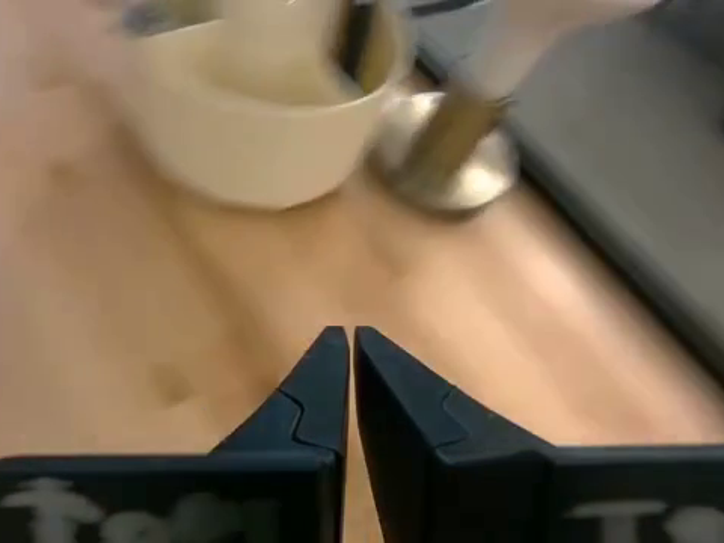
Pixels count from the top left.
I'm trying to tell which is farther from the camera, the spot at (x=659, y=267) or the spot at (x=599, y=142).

Of the spot at (x=659, y=267) and the spot at (x=599, y=142), the camera is farther from the spot at (x=599, y=142).

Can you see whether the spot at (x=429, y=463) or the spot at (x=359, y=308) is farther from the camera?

Seen from the camera, of the spot at (x=429, y=463) and the spot at (x=359, y=308) the further one is the spot at (x=359, y=308).

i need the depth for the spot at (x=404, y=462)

The spot at (x=404, y=462) lies at roughly 2.9 inches from the camera.

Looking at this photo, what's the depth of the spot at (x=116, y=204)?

The spot at (x=116, y=204) sits 10.4 inches from the camera.

